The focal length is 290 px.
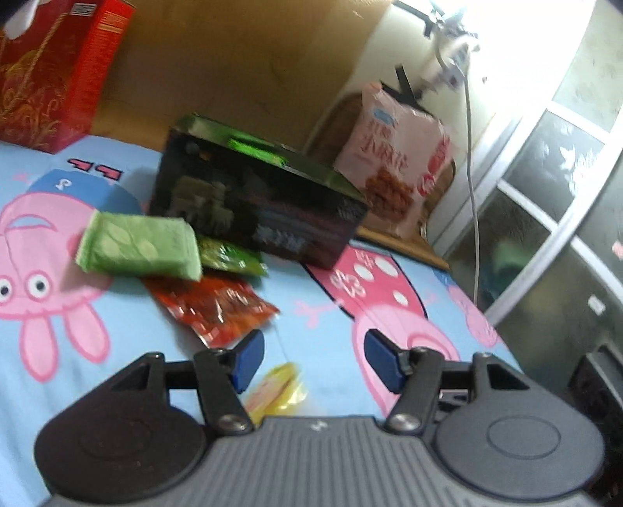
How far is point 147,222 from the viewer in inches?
7.29

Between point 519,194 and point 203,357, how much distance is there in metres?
0.73

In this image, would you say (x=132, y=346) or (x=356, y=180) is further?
(x=356, y=180)

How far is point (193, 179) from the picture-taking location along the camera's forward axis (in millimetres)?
215

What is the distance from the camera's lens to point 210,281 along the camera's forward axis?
19.2 cm

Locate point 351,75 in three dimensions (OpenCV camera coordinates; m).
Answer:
(0.053, -0.310, 0.393)

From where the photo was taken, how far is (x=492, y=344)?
15.79 inches

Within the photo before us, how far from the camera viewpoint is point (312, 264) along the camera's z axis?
30.2cm

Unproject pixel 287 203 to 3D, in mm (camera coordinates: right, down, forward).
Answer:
(-27, -56, 252)

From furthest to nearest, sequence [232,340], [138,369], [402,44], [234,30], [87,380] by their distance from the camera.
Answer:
[402,44] > [234,30] > [232,340] > [87,380] > [138,369]

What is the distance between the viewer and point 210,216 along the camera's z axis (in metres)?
0.24

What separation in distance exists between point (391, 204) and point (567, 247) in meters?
0.39

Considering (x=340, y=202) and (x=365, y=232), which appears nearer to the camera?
(x=340, y=202)

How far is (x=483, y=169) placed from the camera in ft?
2.04

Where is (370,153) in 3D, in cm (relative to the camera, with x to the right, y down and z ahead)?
(8.5, -18.5, 44.3)

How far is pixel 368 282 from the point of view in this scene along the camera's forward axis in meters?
0.34

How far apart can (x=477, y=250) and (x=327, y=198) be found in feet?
1.17

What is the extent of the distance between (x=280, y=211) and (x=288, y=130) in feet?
0.88

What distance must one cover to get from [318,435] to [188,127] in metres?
0.31

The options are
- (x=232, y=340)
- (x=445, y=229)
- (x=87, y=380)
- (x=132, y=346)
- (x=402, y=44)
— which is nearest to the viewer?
(x=87, y=380)

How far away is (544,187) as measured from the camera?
1.642 ft

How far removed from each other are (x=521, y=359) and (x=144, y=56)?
0.85 metres

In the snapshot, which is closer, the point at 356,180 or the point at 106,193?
the point at 106,193
